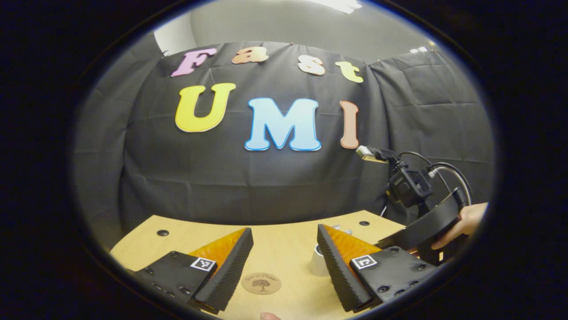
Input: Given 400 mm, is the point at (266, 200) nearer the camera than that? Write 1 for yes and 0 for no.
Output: 0
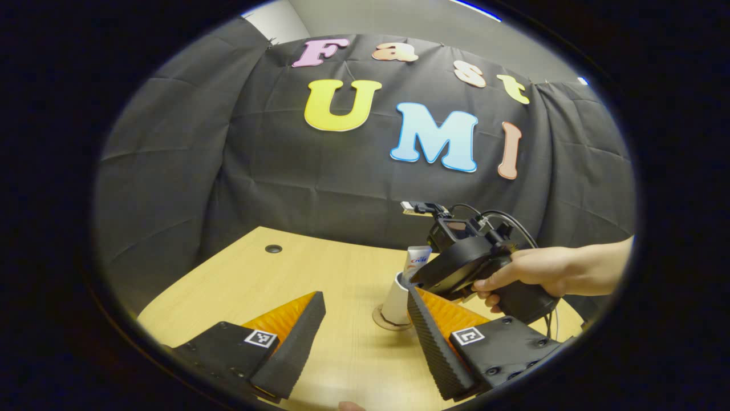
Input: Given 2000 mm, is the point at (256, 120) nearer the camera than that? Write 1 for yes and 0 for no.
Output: 1
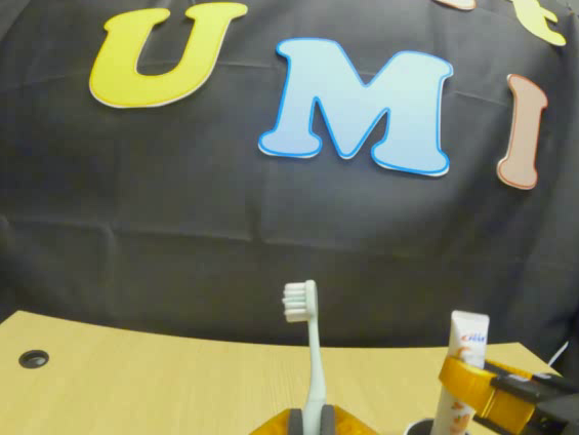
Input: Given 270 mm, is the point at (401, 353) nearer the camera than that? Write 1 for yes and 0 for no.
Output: 0
